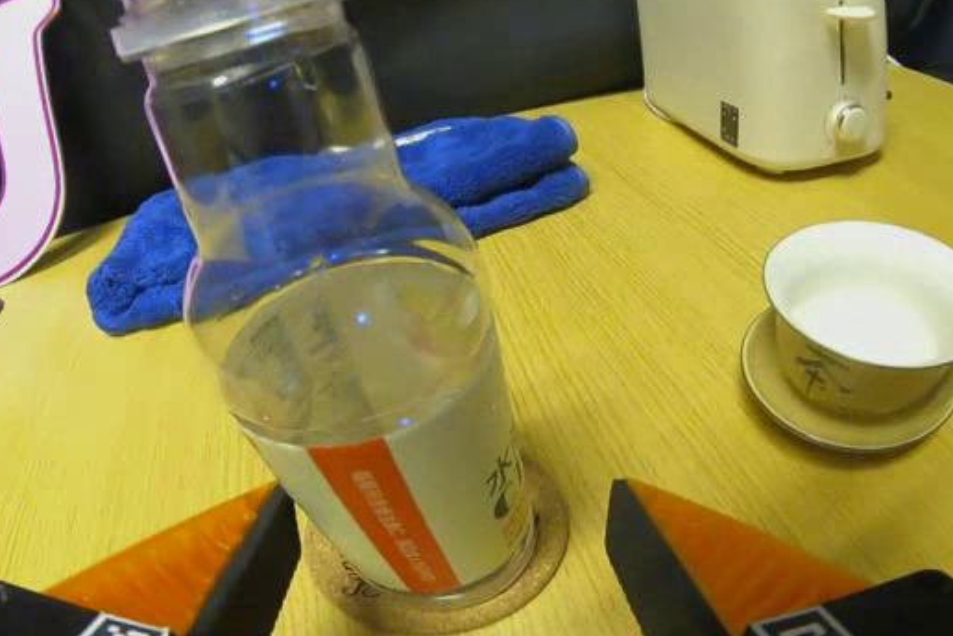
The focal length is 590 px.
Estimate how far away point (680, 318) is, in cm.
25.2
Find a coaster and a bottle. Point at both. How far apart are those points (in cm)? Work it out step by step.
Coaster: pixel (848, 435), depth: about 16.0 cm
Bottle: pixel (331, 305), depth: about 8.9 cm
Gap in the image plane: about 16.7 cm
Depth gap = 16.0 - 8.9 = 7.1 cm
Total distance = sqrt(gap in the image plane^2 + depth gap^2) = sqrt(16.7^2 + 7.1^2) = 18.1 cm
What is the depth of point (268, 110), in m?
0.08
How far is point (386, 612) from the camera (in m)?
0.14
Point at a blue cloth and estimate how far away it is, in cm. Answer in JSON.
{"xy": [495, 167], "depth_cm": 35.2}
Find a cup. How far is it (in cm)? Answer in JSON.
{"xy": [881, 300], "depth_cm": 17.8}
